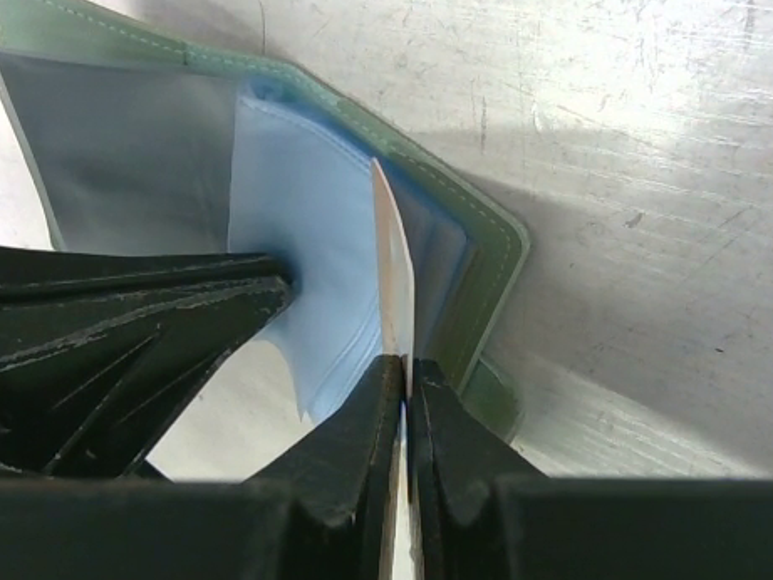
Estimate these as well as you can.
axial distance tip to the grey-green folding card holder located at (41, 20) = 3.1 inches.
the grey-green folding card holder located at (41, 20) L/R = Left.
